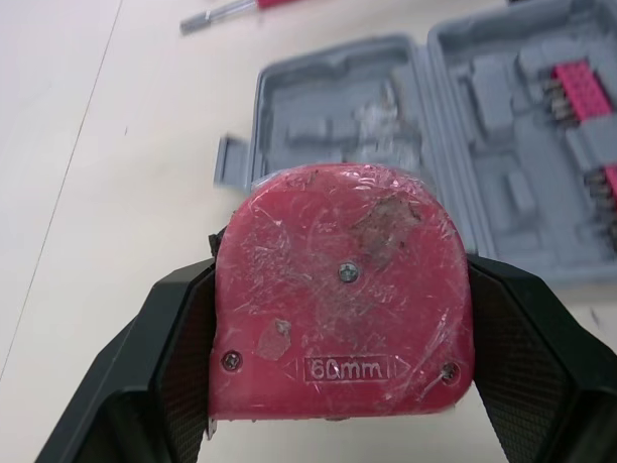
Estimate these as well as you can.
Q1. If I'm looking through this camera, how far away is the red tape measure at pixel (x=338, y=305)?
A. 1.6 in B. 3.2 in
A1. B.

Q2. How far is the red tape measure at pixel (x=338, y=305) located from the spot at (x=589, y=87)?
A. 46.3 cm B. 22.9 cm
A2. B.

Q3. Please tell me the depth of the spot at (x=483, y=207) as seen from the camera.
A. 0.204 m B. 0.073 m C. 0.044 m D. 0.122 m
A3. A.

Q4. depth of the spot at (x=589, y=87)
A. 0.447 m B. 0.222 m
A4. B.

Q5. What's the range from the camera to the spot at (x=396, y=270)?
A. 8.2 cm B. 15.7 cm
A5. A.

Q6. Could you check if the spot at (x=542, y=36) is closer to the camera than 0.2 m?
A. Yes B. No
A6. B.

